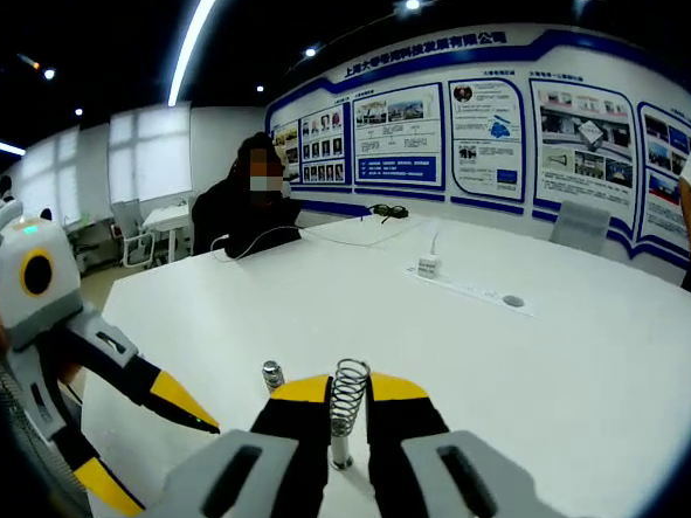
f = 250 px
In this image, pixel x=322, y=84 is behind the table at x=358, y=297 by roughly 2.445 metres.
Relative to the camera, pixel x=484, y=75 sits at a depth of 1.405 metres.
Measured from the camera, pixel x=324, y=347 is 0.273 metres away.
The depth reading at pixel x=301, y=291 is 0.410 metres.
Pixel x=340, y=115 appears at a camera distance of 2.759 metres.
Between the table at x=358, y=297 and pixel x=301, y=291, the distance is 0.099 metres.
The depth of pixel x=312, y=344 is 0.279 metres.
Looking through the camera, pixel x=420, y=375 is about 0.222 metres away.
